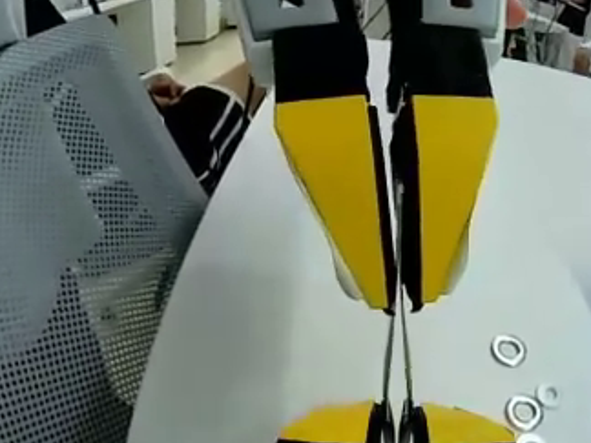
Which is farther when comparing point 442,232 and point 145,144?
point 145,144

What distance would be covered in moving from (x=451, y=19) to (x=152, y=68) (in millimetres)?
3574

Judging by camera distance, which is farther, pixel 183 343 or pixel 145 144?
pixel 145 144

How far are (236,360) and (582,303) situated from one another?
204 mm

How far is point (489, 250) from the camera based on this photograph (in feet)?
0.74

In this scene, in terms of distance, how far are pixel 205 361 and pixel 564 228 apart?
10.36 inches

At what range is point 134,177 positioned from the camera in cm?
24.7

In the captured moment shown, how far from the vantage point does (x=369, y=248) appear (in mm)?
78

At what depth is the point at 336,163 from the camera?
8.0cm

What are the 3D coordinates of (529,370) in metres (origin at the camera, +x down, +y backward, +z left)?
(0.077, -0.156, -0.113)

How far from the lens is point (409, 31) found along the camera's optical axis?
3.35 inches

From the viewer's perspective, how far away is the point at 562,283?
198mm

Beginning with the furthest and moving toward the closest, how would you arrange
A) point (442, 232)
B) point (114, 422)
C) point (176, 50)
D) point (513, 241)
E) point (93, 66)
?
point (176, 50) → point (513, 241) → point (93, 66) → point (114, 422) → point (442, 232)

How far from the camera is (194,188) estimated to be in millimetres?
281

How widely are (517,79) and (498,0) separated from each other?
595mm

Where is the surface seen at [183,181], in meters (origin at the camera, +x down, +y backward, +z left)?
(-0.028, -0.271, 0.082)

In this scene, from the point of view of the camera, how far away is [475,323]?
18.4 centimetres
